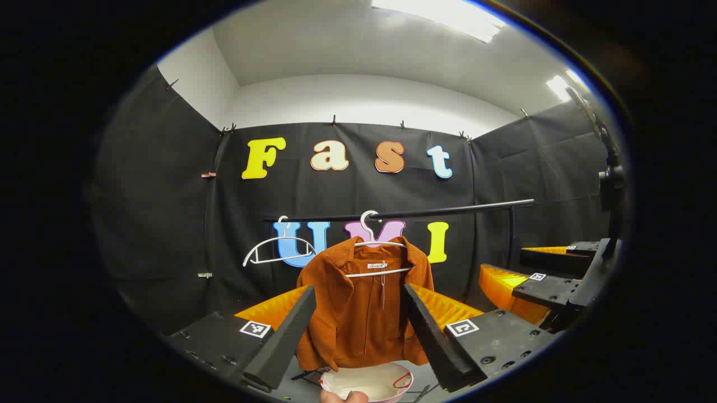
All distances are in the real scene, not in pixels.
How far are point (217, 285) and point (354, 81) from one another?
2505 mm

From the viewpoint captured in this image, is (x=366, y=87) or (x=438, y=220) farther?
(x=366, y=87)

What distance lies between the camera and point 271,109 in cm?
145.1

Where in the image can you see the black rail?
[414, 212]

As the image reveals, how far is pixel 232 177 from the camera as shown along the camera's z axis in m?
1.001

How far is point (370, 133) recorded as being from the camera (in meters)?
1.163

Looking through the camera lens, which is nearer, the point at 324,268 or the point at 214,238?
the point at 324,268

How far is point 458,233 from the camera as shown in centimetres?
111.7

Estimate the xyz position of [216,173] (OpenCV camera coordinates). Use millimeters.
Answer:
(-1006, -256, 972)

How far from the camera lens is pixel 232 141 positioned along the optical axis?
1.043m

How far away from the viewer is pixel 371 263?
1.530ft

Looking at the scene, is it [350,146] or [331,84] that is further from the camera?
[331,84]

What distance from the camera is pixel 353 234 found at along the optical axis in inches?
40.12

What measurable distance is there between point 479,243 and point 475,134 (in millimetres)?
1199

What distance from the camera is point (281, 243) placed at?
3.191 ft

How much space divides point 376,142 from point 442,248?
0.933 meters

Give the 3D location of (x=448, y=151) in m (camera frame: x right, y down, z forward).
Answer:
(0.724, -0.486, 1.230)

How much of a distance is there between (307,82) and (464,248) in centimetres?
240.1
